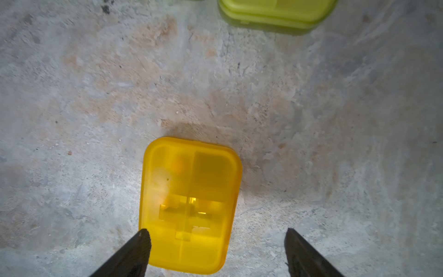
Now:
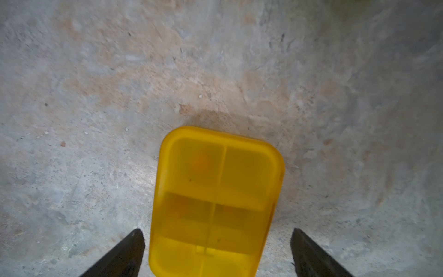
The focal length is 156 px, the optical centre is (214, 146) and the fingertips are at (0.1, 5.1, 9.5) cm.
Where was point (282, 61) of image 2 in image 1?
[239, 83]
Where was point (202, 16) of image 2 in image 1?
[175, 52]
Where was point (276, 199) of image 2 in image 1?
[237, 193]
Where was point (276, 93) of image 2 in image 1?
[237, 108]
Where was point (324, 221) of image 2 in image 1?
[285, 212]
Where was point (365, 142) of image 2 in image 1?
[312, 145]
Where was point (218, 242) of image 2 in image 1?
[193, 228]
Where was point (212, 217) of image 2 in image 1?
[187, 208]
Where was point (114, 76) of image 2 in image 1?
[109, 98]
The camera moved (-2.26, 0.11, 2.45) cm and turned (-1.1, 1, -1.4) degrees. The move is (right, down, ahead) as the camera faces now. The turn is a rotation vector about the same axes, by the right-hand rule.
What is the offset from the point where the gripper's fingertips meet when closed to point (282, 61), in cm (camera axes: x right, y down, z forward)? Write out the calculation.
Same point in image 1: (239, 83)
Lens distortion: small
Corrected for the turn = (239, 83) rotated by (1.1, -1, 1.4) degrees = (238, 80)
Parallax in x = 238 - 282 = -44 px
Pixels from centre = 238 - 214 = 24 px
Depth = (focal length * move right - pixels from centre * move ahead) / parallax = (156 * (-2.26) - 24 * 2.45) / (-44) = (-352.56 - 58.8) / (-44) = -411.36 / (-44) = 9.3 cm
Right of the camera ~ 4.1 cm
Down from the camera ~ -4.8 cm
From the fingertips = (right, down, depth) - fingertips = (4.1, -4.8, 9.3) - (0.1, 5.1, 9.5) = (4.0, -9.9, -0.2) cm
Between the fingers? no
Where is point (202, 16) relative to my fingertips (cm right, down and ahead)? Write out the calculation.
Same point in image 1: (175, 52)
Lens distortion: small
Corrected for the turn = (175, 52) rotated by (1.1, -1, 1.4) degrees = (174, 46)
Parallax in y = 46 - 16 = 30 px
Pixels from centre = 46 - 146 = -100 px
Depth = (focal length * move down - pixels from centre * move ahead) / parallax = (156 * 0.11 - (-100) * 2.45) / 30 = (17.16 - (-245)) / 30 = 262.16 / 30 = 8.7 cm
Right of the camera ~ -0.7 cm
Down from the camera ~ -6.8 cm
From the fingertips = (right, down, depth) - fingertips = (-0.7, -6.8, 8.7) - (0.1, 5.1, 9.5) = (-0.8, -11.9, -0.8) cm
Between the fingers? no
